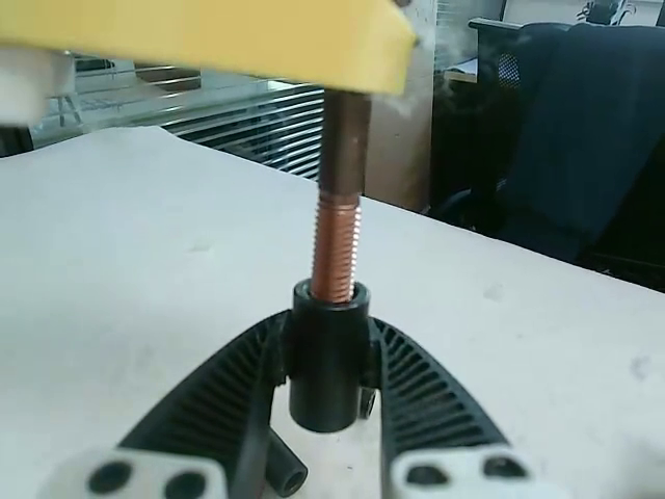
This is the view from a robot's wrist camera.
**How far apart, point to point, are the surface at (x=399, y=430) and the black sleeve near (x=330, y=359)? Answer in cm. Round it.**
It comes to 4 centimetres.

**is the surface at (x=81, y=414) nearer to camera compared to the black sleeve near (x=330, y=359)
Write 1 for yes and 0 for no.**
0

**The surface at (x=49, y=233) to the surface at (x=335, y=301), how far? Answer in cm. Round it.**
Around 46 centimetres.

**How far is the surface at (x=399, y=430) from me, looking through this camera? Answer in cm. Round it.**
Roughly 9 centimetres.

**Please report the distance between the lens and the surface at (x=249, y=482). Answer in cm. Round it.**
Roughly 9 centimetres from the viewpoint.

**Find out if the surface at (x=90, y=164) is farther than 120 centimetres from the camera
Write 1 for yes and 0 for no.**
0

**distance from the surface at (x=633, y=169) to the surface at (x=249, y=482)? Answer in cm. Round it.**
roughly 65 centimetres

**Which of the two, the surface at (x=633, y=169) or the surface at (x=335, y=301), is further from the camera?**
The surface at (x=633, y=169) is further away.

